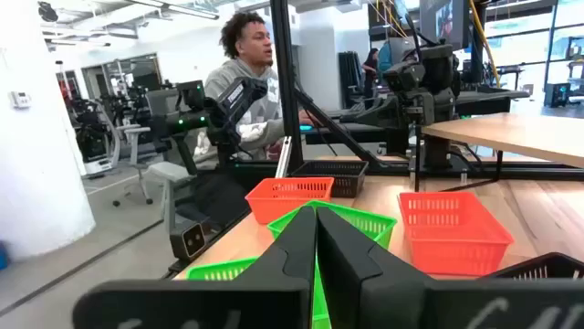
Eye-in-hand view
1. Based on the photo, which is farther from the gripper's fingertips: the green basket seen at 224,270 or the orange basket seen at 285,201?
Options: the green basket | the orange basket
the orange basket
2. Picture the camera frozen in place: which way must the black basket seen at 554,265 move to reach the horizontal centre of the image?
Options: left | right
left
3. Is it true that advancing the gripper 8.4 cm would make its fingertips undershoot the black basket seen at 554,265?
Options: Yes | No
Yes
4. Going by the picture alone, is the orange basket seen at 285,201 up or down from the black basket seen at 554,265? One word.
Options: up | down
up
